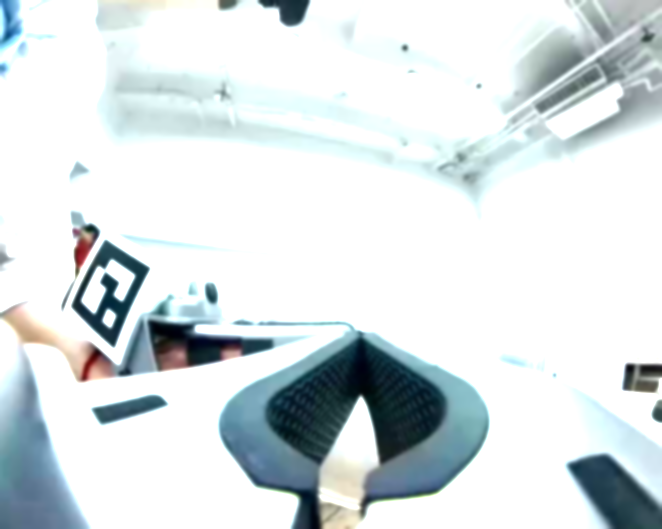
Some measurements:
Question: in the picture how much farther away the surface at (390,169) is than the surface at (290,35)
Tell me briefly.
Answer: Something like 5.8 feet.

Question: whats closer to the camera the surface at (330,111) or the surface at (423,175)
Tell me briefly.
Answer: That would be the surface at (330,111).

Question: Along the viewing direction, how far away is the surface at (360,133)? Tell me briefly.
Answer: 8.1 feet from the camera.

